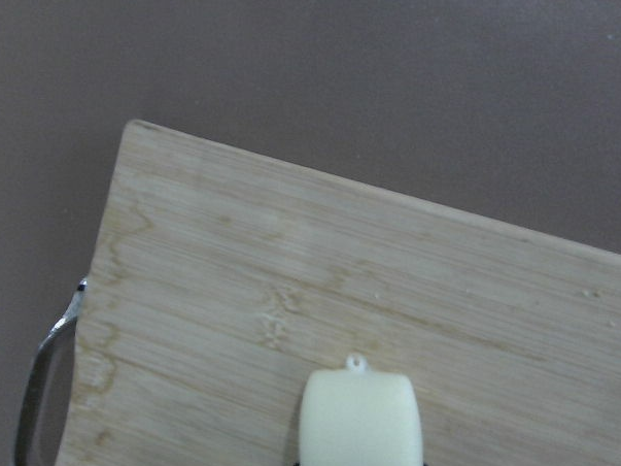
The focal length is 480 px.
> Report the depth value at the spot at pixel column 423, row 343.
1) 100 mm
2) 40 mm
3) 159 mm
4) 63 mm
3
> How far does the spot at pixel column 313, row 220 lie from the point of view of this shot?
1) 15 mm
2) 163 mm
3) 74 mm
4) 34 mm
2
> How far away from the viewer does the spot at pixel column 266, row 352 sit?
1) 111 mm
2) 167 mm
2
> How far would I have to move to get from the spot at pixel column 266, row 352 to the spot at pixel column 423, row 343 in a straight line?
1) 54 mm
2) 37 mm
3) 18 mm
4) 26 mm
1
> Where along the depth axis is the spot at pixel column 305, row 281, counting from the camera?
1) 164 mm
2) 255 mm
1
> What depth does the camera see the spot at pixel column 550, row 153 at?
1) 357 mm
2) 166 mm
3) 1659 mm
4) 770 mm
2
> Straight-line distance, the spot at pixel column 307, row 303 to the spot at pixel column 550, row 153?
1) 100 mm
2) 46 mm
1
